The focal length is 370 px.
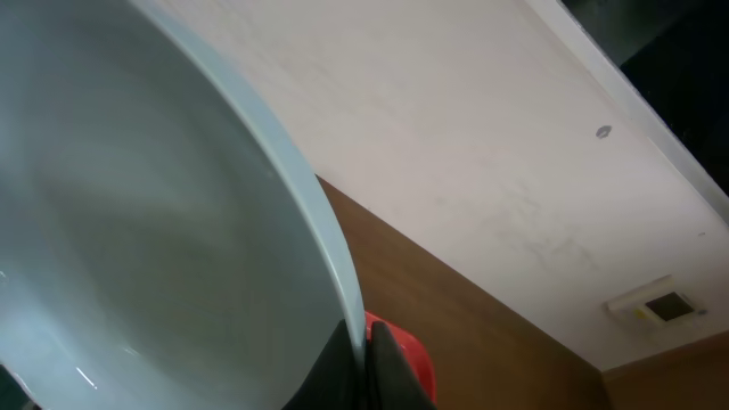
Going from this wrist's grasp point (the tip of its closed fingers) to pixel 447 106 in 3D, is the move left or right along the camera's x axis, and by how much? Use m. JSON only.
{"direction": "right", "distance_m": 0.119}

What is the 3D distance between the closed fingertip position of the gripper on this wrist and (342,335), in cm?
1.5

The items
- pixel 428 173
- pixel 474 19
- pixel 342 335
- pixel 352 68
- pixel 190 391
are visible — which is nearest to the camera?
pixel 342 335

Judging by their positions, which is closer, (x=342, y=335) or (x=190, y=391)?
(x=342, y=335)

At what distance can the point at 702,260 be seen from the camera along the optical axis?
62.8 cm

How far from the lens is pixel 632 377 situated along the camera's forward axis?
0.820 meters

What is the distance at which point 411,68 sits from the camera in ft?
1.595

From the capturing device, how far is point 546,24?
441 millimetres

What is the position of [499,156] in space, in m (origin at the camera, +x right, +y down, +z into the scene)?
(0.206, -0.070, 0.550)

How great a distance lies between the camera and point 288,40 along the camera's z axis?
0.482 metres

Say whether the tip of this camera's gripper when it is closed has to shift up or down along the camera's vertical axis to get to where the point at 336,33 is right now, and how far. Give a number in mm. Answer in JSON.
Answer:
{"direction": "up", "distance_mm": 252}

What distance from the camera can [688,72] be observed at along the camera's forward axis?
0.477 meters

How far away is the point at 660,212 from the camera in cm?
57.8

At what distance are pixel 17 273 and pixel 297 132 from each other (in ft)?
1.453

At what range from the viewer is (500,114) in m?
0.511

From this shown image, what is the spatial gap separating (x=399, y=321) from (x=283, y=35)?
420 millimetres

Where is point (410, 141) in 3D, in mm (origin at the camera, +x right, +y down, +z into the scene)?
(74, -92, 552)

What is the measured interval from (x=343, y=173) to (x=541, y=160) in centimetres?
30.2

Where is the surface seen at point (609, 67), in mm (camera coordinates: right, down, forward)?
(315, -172, 463)

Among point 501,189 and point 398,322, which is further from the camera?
point 501,189

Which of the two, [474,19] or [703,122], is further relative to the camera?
[703,122]

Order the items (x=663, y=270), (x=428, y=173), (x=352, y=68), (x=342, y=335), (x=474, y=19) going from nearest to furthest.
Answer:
(x=342, y=335), (x=474, y=19), (x=352, y=68), (x=428, y=173), (x=663, y=270)

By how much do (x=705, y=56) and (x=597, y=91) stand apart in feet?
0.440

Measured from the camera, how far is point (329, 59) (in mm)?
490

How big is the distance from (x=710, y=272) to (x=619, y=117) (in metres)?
0.383

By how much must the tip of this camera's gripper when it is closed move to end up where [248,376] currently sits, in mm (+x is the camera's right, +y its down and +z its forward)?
(-39, 26, 35)

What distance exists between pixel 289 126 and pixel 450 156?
24.7 centimetres
